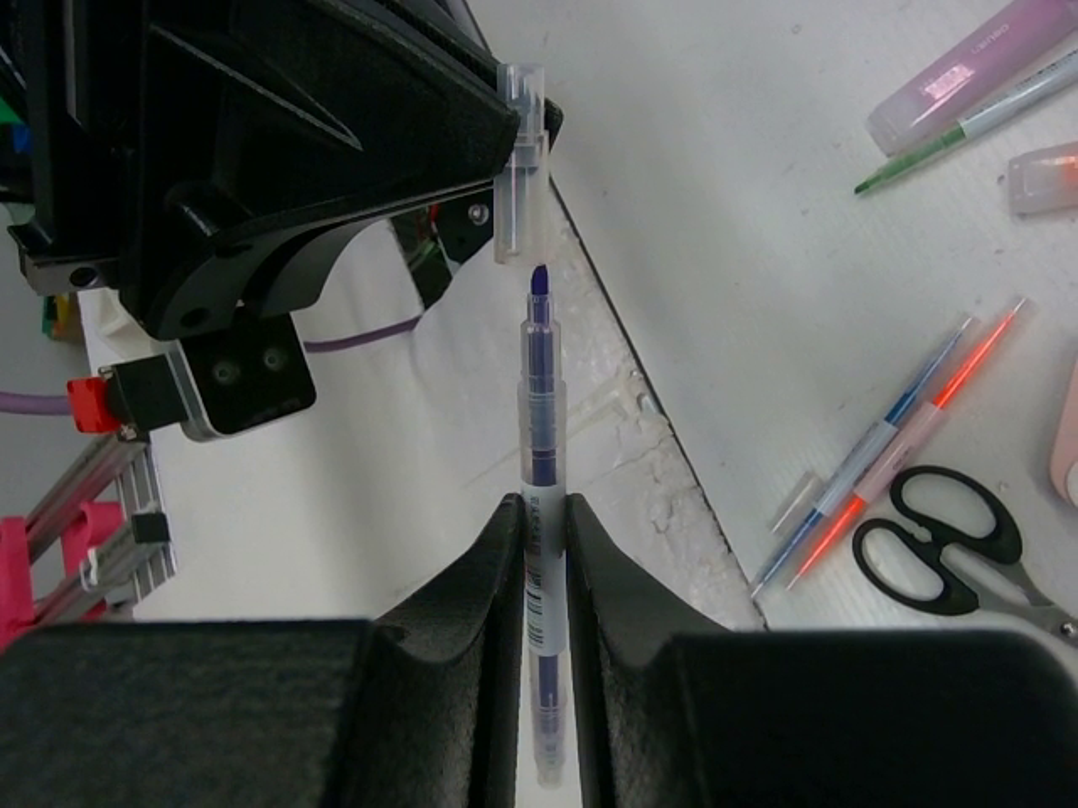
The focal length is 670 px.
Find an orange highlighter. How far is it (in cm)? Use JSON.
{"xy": [927, 419], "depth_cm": 26.9}
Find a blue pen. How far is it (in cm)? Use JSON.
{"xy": [869, 446], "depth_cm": 28.1}
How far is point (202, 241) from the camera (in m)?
0.148
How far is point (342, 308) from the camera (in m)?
0.500
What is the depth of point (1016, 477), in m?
0.256
